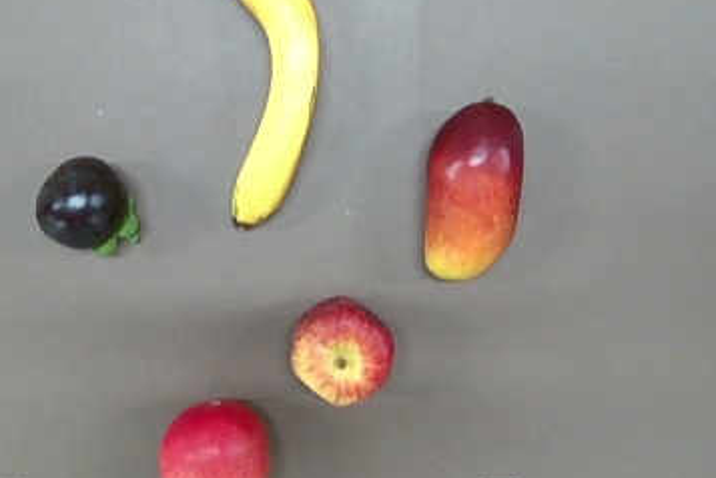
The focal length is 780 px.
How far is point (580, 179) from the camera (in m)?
0.551
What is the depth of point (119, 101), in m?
0.552
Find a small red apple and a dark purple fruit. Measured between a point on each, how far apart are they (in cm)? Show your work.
Small red apple: pixel (343, 348), depth ≈ 50.6 cm
Dark purple fruit: pixel (85, 199), depth ≈ 50.8 cm
Gap in the image plane ≈ 19.4 cm
Depth gap = 50.8 - 50.6 = 0.2 cm
Straight-line distance = √(gap in the image plane² + depth gap²) = √(19.4² + 0.2²) = 19.4 cm
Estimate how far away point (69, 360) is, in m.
0.572
